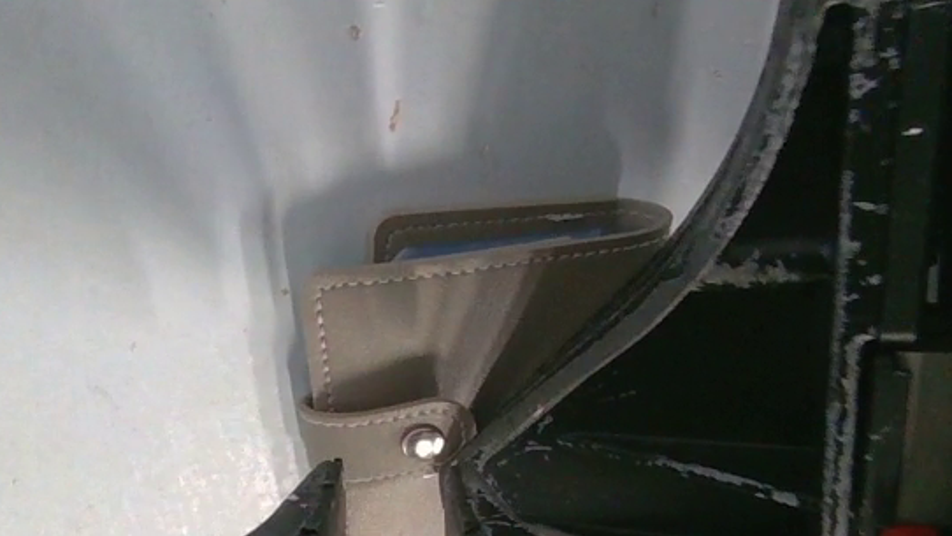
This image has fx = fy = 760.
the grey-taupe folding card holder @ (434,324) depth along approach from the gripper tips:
0.033 meters.
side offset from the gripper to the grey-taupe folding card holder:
Right by 0.009 meters.
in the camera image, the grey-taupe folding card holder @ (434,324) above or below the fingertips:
Above.
